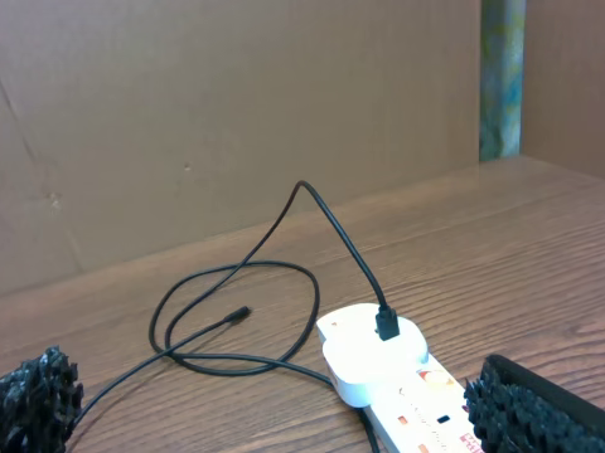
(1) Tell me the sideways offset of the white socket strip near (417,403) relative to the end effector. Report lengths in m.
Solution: right by 0.087 m
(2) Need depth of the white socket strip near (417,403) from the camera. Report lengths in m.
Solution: 0.262 m
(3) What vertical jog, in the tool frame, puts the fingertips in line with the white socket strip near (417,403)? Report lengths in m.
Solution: down by 0.143 m
